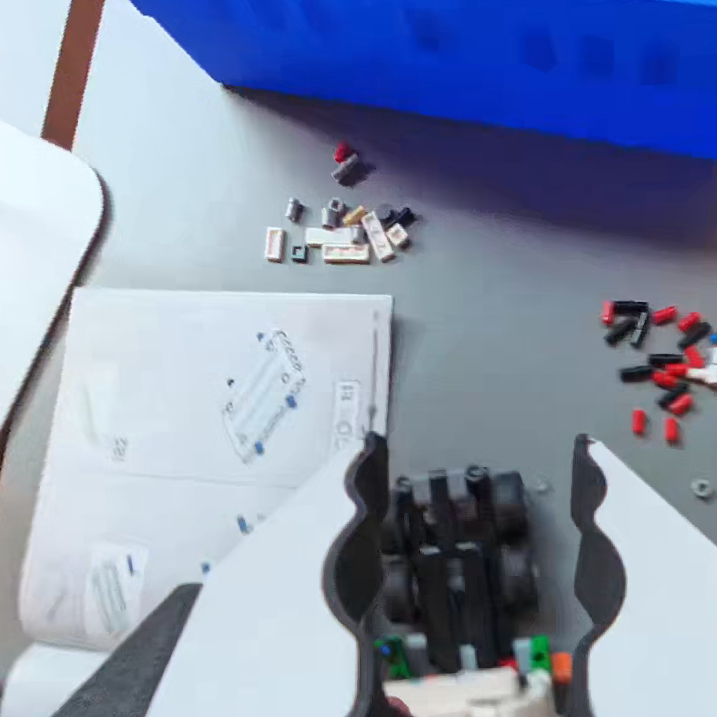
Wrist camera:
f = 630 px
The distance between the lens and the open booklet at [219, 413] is 34.8 cm.
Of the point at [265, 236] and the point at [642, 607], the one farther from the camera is the point at [265, 236].
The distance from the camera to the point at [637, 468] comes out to 27.5 cm.
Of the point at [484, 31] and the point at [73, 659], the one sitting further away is the point at [73, 659].
